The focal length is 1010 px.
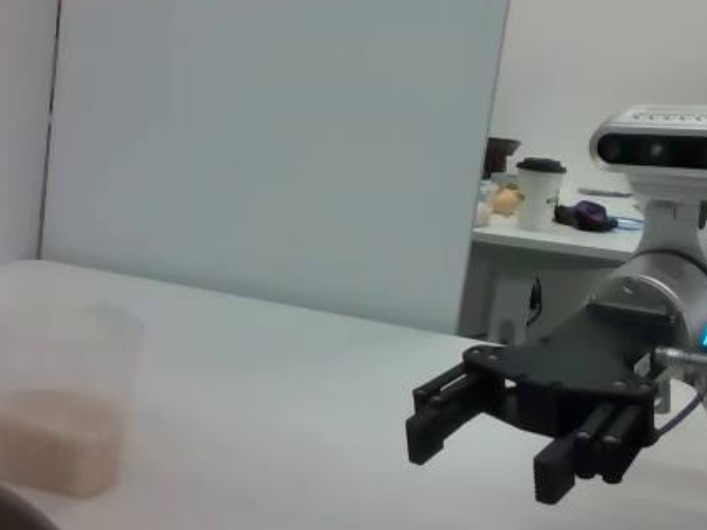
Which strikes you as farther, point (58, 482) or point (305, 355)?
point (305, 355)

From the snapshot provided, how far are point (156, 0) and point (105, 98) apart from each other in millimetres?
105

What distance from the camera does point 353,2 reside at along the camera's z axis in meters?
0.885

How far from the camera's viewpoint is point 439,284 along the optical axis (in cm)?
90.1

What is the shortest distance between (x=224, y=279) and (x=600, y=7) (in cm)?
215.7

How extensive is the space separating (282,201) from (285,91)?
0.100 meters

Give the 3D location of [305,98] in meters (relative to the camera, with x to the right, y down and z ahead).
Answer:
(-0.043, -0.151, 0.906)

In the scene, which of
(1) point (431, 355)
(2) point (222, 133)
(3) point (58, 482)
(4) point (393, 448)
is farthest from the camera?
(2) point (222, 133)

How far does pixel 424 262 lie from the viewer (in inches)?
35.49

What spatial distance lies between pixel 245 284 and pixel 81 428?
474 mm

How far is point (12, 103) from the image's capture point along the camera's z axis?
0.876 m

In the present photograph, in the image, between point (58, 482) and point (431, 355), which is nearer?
point (58, 482)

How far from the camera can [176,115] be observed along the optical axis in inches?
36.80

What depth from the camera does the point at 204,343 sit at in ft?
2.472

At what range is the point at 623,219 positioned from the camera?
2.393m

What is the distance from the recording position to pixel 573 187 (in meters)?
2.804

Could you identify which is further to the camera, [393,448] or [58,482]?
[393,448]

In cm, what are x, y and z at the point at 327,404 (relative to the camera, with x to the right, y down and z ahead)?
(-1.7, 9.1, 65.8)

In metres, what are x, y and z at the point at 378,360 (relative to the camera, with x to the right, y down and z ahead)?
(0.019, 0.073, 0.772)

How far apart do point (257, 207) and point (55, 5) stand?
270 mm

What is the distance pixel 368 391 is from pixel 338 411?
5.4 centimetres

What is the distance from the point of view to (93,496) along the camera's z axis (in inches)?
19.13

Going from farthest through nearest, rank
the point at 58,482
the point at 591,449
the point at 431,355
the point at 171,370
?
the point at 431,355
the point at 171,370
the point at 58,482
the point at 591,449
